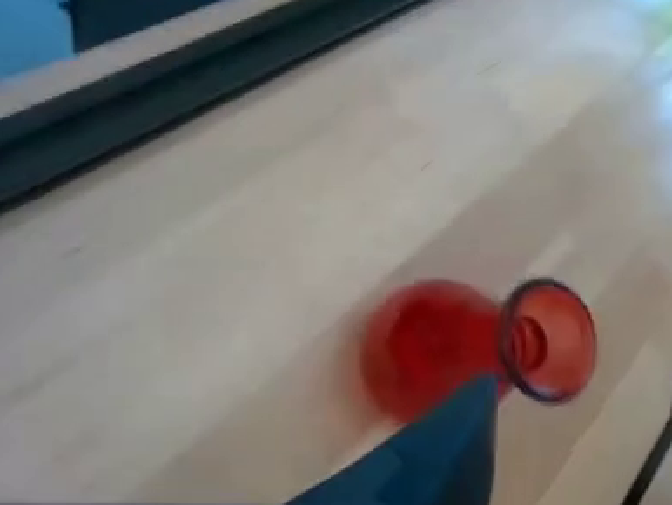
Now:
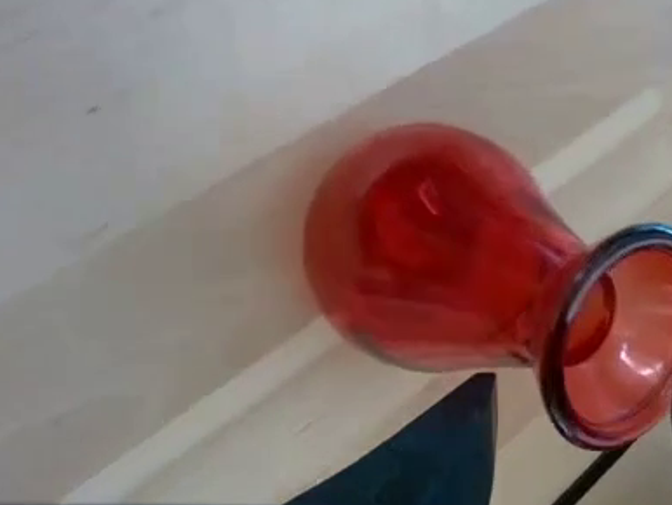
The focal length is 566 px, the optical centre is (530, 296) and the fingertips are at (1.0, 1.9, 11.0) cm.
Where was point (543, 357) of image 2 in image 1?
[504, 369]
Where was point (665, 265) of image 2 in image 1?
[557, 300]
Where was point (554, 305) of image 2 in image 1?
[496, 341]
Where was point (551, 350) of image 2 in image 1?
[504, 363]
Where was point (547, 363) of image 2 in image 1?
[507, 370]
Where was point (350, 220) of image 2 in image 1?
[385, 351]
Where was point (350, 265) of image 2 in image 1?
[393, 375]
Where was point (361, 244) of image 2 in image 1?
[394, 361]
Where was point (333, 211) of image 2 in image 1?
[374, 350]
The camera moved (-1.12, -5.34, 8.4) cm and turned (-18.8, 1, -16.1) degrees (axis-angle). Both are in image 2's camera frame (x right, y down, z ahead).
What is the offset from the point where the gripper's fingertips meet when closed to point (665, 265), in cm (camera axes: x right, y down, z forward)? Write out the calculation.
Match in image 1: (557, 300)
Lens distortion: small
Without the rotation = (557, 300) rotated by (18.8, -1, 16.1) degrees = (573, 117)
Parallax in y = 117 - 265 = -148 px
Pixels from centre = 117 - 296 = -179 px
Depth = (focal length × move down - pixels from centre × move ahead) / parallax = (566 × (-5.34) - (-179) × 8.4) / (-148) = (-3022.44 - (-1503.6)) / (-148) = -1518.84 / (-148) = 10.3 cm
Right of the camera = (x - centre x) × depth / focal length = (665 - 530) × 10.3 / 566 = 2.5 cm
Down from the camera = (y - centre y) × depth / focal length = (265 - 296) × 10.3 / 566 = -0.6 cm
Offset = (right, down, depth) - fingertips = (2.5, -0.6, 10.3) - (1.0, 1.9, 11.0) = (1.5, -2.5, -0.7) cm
Between the fingers? no
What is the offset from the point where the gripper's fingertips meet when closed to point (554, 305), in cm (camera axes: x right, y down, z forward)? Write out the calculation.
Match in image 1: (496, 341)
Lens distortion: small
Without the rotation = (496, 341) rotated by (18.8, -1, 16.1) degrees = (500, 141)
Parallax in y = 141 - 305 = -164 px
Pixels from centre = 141 - 296 = -155 px
Depth = (focal length × move down - pixels from centre × move ahead) / parallax = (566 × (-5.34) - (-155) × 8.4) / (-164) = (-3022.44 - (-1302)) / (-164) = -1720.44 / (-164) = 10.5 cm
Right of the camera = (x - centre x) × depth / focal length = (554 - 530) × 10.5 / 566 = 0.4 cm
Down from the camera = (y - centre y) × depth / focal length = (305 - 296) × 10.5 / 566 = 0.2 cm
Offset = (right, down, depth) - fingertips = (0.4, 0.2, 10.5) - (1.0, 1.9, 11.0) = (-0.6, -1.7, -0.5) cm
Between the fingers? maybe
